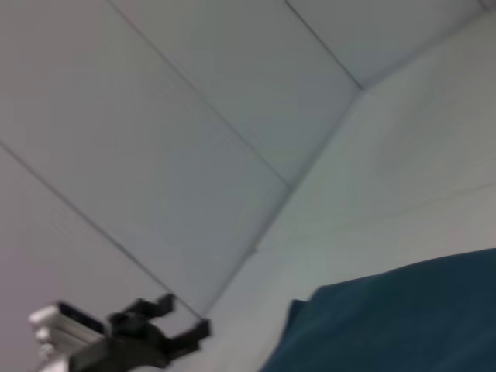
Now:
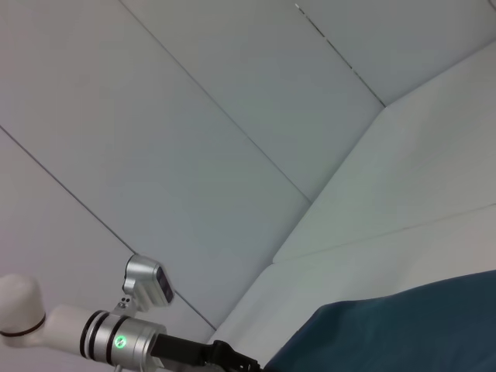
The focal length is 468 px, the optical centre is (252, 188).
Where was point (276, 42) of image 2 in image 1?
[252, 27]
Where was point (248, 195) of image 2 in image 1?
[229, 184]
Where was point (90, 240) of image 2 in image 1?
[68, 234]
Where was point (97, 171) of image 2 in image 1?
[73, 163]
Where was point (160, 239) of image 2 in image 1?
[141, 230]
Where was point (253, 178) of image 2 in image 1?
[234, 166]
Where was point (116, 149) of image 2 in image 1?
[92, 140]
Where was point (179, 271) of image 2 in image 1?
[162, 263]
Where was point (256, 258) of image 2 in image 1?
[239, 246]
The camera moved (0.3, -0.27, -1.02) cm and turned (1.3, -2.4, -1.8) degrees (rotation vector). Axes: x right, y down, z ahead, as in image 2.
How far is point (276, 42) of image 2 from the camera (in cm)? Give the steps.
Same point in image 1: (252, 27)
Lens distortion: small
With the camera's turn undone = (252, 27) rotated by (-1.3, 2.4, 1.8) degrees = (276, 39)
Shift in y = 39 - 42 = -3 px, too small to triangulate
Depth by eye ~ 124.9 cm
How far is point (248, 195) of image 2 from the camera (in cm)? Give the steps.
Same point in image 1: (229, 184)
Lens distortion: small
With the camera's turn undone = (229, 184) rotated by (-1.3, 2.4, 1.8) degrees = (249, 194)
Shift in x = 249 - 248 = 1 px, too small to triangulate
Depth by eye ~ 111.7 cm
